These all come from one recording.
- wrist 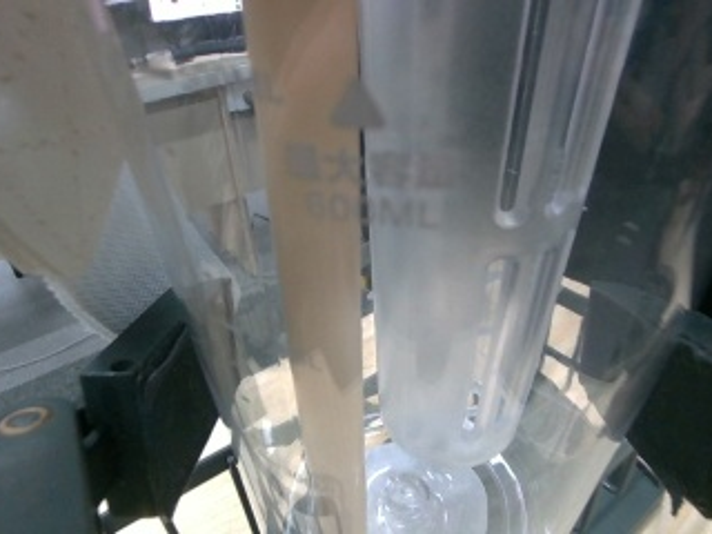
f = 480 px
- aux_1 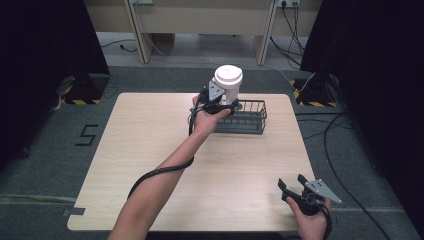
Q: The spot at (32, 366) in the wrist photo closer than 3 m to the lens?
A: Yes.
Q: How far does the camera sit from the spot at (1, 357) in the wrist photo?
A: It's about 1.39 m away.
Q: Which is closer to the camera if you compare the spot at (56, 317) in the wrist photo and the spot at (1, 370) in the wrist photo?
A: The spot at (1, 370) in the wrist photo is nearer the lens.
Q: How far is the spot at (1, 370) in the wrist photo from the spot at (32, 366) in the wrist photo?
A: approx 0.08 m
